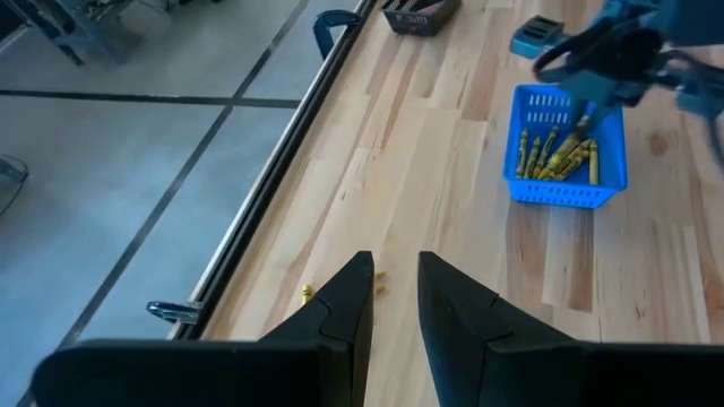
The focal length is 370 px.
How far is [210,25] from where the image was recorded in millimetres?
3093

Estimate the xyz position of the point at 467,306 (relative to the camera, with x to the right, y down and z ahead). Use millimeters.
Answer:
(20, 19, 71)

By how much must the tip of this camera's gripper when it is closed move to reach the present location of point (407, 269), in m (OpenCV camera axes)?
(0.040, 0.053, 0.312)

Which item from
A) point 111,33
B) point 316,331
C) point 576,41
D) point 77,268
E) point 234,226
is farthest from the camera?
point 111,33

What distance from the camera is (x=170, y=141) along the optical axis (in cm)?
226.3

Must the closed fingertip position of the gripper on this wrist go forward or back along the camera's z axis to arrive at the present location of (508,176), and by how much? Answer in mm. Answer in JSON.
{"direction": "forward", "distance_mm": 287}

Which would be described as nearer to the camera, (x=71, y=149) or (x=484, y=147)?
(x=484, y=147)

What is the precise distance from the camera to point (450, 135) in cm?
51.9

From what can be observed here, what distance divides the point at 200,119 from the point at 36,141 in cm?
141.1

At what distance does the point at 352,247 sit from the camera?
1.498 feet

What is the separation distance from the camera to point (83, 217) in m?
2.050

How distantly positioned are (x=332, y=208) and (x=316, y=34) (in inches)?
17.20

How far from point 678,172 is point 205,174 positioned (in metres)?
2.013

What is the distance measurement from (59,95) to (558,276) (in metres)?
3.962

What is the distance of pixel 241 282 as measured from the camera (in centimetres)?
46.8

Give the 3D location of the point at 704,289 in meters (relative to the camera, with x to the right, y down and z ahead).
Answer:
(0.313, 0.077, 0.334)

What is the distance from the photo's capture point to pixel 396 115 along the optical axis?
569 mm

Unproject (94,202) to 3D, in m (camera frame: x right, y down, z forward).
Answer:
(-1.561, -0.022, 2.099)

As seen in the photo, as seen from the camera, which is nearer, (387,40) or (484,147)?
(484,147)

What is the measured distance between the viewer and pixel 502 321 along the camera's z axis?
65mm

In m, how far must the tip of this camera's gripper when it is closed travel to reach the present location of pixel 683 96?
0.332

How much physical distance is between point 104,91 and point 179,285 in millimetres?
2175

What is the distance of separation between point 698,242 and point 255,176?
5.824ft

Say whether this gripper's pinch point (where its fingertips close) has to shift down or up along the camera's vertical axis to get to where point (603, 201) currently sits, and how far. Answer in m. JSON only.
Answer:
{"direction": "up", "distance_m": 0.024}

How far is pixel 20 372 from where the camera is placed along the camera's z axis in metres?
1.550

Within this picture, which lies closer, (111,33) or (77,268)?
(77,268)

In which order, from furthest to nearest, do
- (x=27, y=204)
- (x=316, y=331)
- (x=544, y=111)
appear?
1. (x=27, y=204)
2. (x=544, y=111)
3. (x=316, y=331)
